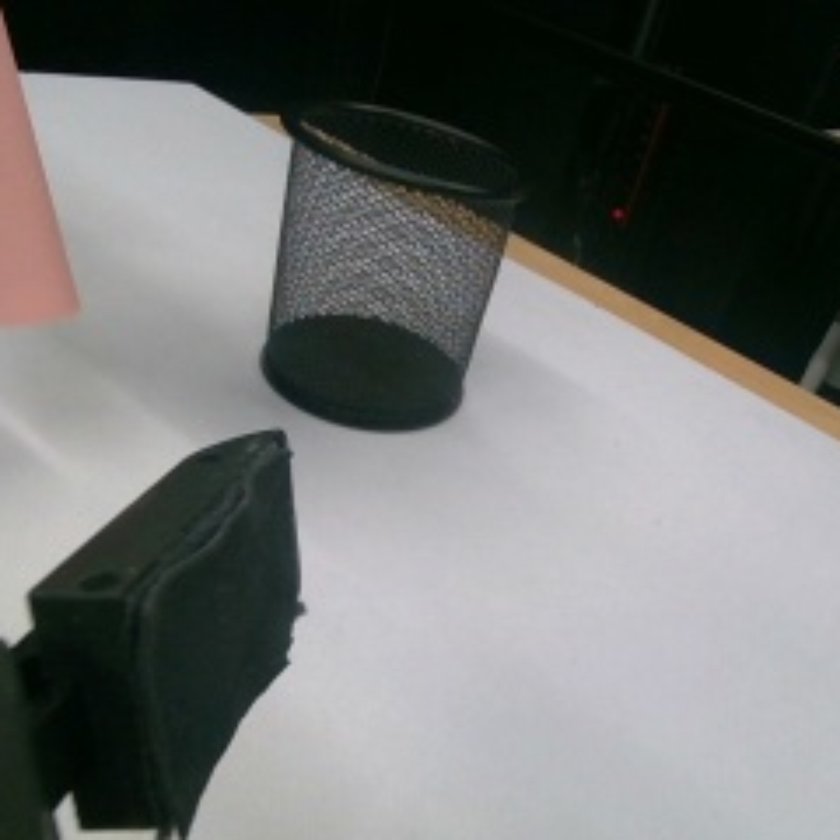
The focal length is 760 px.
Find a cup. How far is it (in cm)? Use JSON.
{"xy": [404, 190], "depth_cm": 23.9}
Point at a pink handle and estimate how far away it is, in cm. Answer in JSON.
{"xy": [8, 267], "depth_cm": 19.3}
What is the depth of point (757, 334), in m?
1.75
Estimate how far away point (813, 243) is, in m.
1.62
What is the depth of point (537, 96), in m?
1.62
